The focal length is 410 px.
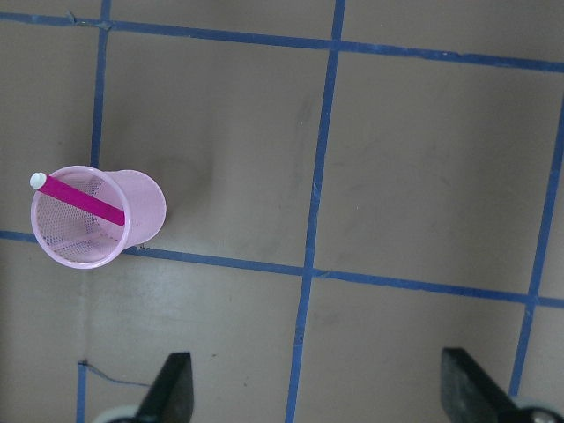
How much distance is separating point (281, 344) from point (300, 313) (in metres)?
0.042

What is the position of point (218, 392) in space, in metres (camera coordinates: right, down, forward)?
(-0.074, 0.207, 0.469)

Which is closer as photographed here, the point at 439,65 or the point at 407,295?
the point at 439,65

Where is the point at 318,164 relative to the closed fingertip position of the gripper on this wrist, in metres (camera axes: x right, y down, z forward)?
(0.025, -0.107, 0.271)

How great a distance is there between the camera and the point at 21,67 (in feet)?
1.452

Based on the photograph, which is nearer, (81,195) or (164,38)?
(81,195)

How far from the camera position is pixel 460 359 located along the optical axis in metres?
0.133

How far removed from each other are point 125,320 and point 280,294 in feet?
0.593

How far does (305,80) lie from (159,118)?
159 mm

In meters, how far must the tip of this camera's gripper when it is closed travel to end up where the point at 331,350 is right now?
0.311

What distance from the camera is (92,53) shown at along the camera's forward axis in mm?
435

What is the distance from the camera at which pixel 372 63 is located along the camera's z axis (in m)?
0.415

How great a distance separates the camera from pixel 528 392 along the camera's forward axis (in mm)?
442

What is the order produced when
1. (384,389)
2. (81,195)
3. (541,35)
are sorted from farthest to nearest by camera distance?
(384,389) → (541,35) → (81,195)

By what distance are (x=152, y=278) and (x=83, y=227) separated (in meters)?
0.092

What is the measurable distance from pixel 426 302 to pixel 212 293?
232 millimetres

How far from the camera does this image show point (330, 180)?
432mm

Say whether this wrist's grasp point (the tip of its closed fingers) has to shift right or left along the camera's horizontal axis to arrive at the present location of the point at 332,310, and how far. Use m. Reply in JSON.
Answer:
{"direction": "right", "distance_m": 0.042}

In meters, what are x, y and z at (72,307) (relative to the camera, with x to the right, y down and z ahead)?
(-0.243, 0.111, 0.470)

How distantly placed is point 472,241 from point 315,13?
28.4cm

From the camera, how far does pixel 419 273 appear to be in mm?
436

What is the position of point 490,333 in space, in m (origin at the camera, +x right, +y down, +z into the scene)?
(0.221, 0.131, 0.438)

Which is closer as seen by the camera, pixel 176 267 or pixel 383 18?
pixel 383 18

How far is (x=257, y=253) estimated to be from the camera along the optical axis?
17.58 inches

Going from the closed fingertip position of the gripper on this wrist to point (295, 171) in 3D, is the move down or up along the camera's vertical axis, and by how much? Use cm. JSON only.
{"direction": "up", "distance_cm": 10.0}

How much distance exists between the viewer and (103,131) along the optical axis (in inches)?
17.47

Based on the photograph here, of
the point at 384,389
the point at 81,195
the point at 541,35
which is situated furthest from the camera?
the point at 384,389
